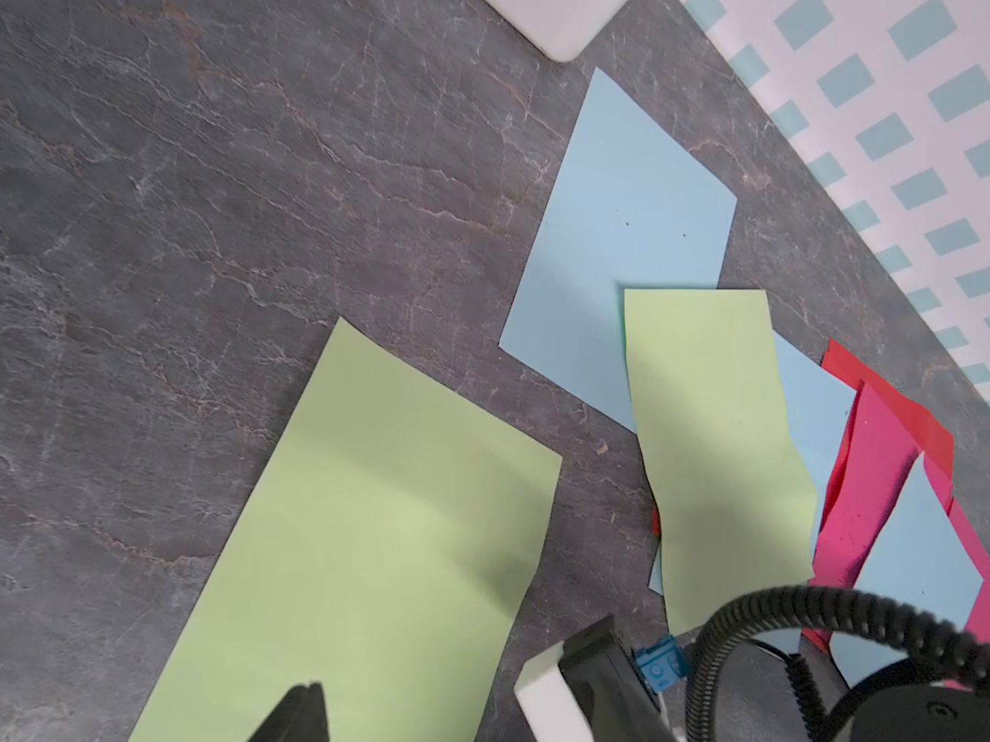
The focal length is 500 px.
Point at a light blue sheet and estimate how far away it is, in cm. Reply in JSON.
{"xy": [637, 212], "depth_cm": 34.1}
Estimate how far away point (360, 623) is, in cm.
23.0
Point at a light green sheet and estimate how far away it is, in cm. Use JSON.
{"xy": [373, 574], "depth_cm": 23.5}
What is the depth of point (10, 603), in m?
0.181
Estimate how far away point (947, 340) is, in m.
0.543
